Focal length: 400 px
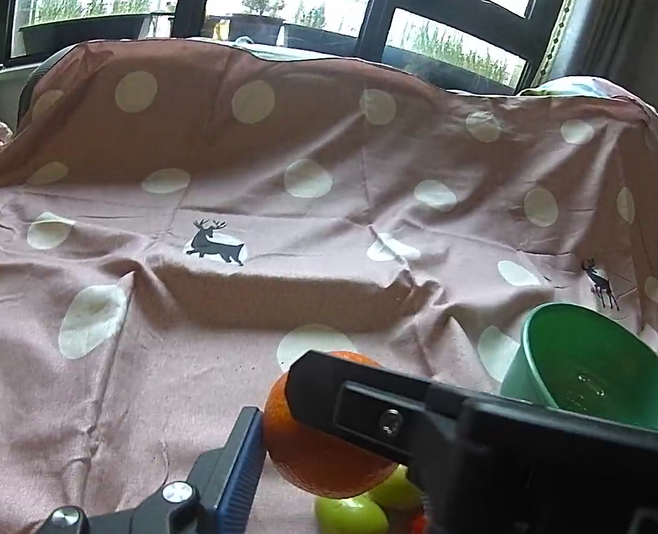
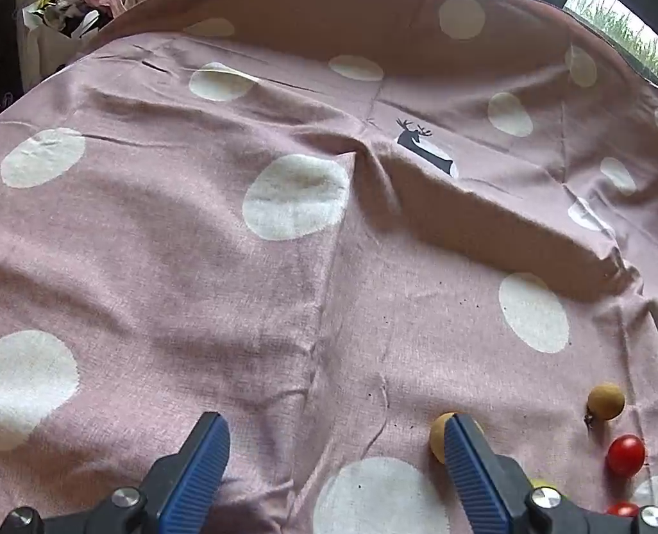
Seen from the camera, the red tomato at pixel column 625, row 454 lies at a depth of 17 cm.
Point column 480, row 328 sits 23 cm from the camera.
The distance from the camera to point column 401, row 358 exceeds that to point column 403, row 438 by 3 cm.
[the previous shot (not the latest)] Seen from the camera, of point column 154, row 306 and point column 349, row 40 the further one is point column 349, row 40.
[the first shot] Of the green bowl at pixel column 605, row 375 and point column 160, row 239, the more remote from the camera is point column 160, row 239.
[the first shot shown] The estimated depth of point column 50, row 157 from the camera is 48 cm.
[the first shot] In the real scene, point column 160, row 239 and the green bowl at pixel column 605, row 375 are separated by 48 cm, point to point.
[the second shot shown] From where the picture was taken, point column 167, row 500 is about 7 cm away.
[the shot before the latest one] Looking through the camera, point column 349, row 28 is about 115 cm away.
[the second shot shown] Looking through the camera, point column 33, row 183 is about 21 cm away.
